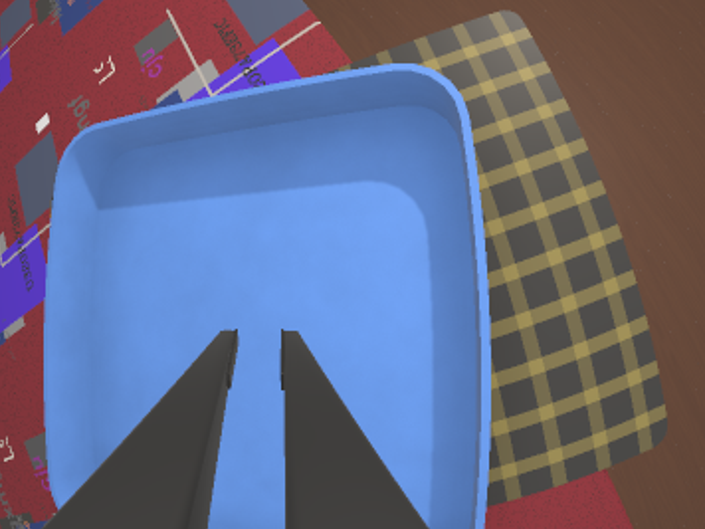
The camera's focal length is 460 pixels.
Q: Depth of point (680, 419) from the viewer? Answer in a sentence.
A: Point (680, 419) sits about 89.8 cm away.
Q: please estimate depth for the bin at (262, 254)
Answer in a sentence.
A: It's roughly 30.4 cm from the lens.
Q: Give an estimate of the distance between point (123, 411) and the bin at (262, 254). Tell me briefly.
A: Close to 17.0 cm.
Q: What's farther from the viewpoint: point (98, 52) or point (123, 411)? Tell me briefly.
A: Point (98, 52).
